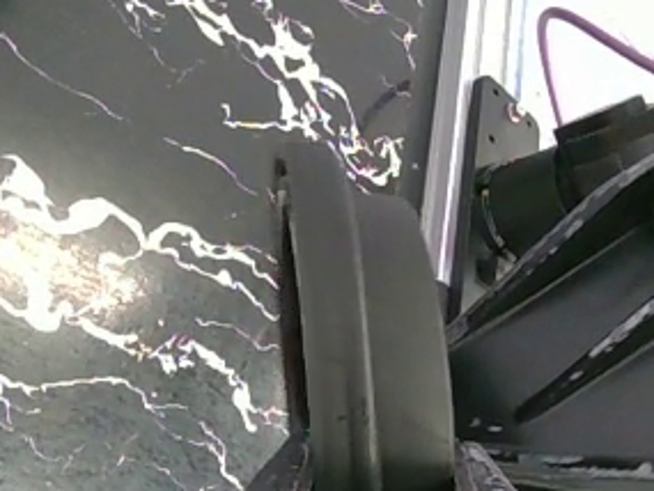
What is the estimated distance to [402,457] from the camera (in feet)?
0.391

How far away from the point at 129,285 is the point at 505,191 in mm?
262

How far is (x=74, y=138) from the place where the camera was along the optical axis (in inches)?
15.27

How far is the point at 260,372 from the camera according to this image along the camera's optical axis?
42.0cm

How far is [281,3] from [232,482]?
261mm

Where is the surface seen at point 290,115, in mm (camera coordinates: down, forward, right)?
(-67, 484, -18)

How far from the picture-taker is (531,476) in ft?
0.511

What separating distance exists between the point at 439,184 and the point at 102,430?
0.285 m

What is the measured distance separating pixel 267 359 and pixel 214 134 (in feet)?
0.364

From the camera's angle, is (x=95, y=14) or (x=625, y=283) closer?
(x=625, y=283)

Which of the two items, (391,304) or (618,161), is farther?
(618,161)

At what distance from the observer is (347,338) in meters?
0.116

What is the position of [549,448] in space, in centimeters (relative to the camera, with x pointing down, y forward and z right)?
(3.7, 15.7, 4.0)

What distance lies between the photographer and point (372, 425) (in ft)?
0.380

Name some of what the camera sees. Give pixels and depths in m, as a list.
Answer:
- flat round black lid [368, 336]: 0.119 m

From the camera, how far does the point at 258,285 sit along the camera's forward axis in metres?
0.436

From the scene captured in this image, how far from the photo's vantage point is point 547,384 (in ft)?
0.531

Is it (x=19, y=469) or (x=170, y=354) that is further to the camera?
(x=170, y=354)
